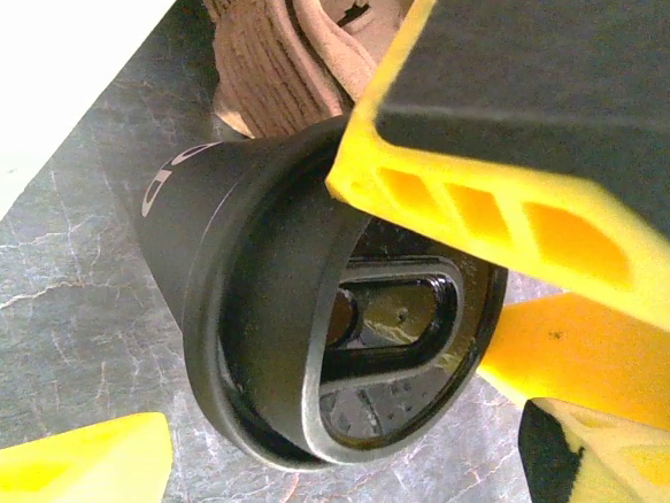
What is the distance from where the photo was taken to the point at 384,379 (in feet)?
0.329

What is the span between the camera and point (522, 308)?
0.129m

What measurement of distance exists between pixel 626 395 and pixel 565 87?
0.096m

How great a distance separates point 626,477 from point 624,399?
0.169ft

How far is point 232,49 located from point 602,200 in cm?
17.1

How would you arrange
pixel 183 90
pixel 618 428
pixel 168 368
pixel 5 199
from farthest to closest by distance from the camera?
pixel 183 90 > pixel 168 368 > pixel 5 199 > pixel 618 428

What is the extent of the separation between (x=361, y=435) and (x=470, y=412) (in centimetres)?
25.6

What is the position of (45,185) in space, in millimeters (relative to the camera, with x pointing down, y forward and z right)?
(-24, 167, -107)

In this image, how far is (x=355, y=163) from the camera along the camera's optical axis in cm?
6.2

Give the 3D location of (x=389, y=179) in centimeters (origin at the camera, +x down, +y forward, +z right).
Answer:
(-1.0, 6.3, 0.7)

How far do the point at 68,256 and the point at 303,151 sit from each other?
12.4 centimetres

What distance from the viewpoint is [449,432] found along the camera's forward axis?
303 millimetres

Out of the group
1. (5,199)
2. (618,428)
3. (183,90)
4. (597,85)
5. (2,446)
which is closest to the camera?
(597,85)

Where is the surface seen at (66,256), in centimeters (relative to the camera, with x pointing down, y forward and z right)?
(0.2, 16.6, -9.9)

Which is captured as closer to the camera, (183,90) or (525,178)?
(525,178)

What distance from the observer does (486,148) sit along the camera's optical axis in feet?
0.133

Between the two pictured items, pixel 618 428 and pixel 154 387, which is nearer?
pixel 618 428

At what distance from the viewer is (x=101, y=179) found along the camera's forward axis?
182mm

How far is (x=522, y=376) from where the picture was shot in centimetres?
11.9

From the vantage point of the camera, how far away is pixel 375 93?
5.2 centimetres

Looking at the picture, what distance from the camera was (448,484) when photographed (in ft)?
0.948

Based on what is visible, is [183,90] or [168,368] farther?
[183,90]
